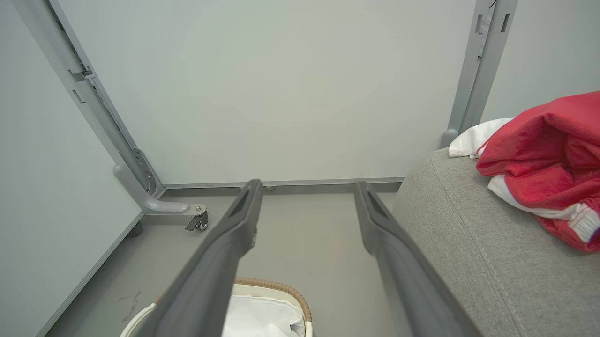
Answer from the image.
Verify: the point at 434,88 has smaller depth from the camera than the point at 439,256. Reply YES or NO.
NO

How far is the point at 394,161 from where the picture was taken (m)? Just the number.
0.683

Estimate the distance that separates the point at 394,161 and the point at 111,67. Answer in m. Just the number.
0.846

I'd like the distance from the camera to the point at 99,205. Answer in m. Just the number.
0.598

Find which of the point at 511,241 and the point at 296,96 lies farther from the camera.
point at 296,96

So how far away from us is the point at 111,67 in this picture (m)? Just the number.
0.610

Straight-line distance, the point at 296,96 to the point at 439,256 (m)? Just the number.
0.484

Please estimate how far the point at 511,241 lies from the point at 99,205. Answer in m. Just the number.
0.835

